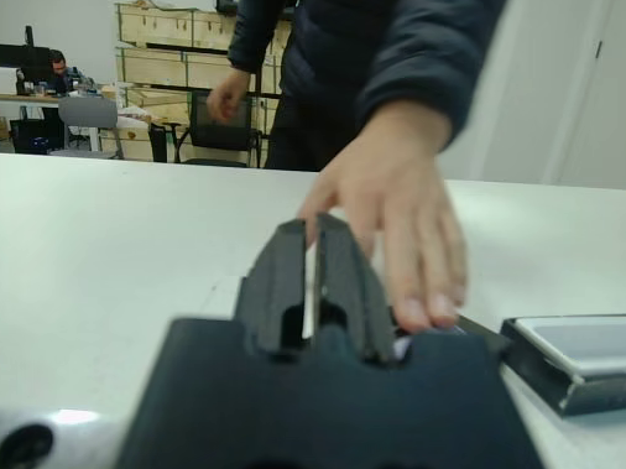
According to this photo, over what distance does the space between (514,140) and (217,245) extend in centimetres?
332.4

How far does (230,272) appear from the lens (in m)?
0.27

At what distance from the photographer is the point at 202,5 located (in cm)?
306.8

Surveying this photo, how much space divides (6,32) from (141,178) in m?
3.80

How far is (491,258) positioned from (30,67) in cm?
365.7

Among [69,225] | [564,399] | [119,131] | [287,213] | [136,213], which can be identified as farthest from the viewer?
[119,131]

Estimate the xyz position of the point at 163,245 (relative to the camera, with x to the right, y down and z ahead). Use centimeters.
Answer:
(-12.6, 0.9, 30.4)

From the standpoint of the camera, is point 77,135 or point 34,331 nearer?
point 34,331

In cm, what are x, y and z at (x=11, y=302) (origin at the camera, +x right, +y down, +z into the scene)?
(-17.3, 3.9, 20.2)

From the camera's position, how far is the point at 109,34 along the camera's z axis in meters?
3.13

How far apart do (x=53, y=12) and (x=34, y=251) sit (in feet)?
12.69

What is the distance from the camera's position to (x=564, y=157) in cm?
312.6

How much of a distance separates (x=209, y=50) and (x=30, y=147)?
5.374 ft

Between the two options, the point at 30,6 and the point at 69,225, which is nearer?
the point at 69,225

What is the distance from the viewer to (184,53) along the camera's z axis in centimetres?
298.8

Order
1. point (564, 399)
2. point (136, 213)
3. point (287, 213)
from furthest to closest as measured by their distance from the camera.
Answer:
point (287, 213), point (136, 213), point (564, 399)

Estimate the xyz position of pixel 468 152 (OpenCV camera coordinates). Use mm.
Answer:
(1270, -665, 3076)

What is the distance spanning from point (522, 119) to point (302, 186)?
307.5 cm

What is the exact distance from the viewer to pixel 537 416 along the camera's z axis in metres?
0.16

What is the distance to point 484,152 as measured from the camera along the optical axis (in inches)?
121.22

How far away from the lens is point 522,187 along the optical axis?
764 mm

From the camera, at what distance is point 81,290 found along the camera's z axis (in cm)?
22.2

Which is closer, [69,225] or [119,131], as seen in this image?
[69,225]
